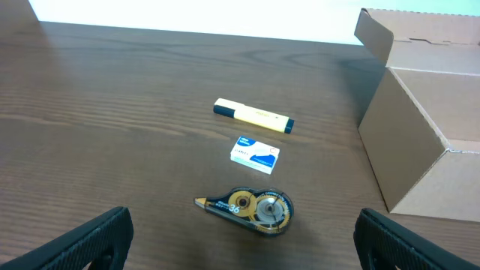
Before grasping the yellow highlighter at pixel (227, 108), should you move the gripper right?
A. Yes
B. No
B. No
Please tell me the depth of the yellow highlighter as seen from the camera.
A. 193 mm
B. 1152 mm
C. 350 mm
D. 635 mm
C. 350 mm
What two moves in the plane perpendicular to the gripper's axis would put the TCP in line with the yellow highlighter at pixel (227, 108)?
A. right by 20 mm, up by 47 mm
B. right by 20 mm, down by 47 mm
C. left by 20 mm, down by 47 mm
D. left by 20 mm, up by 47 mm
C. left by 20 mm, down by 47 mm
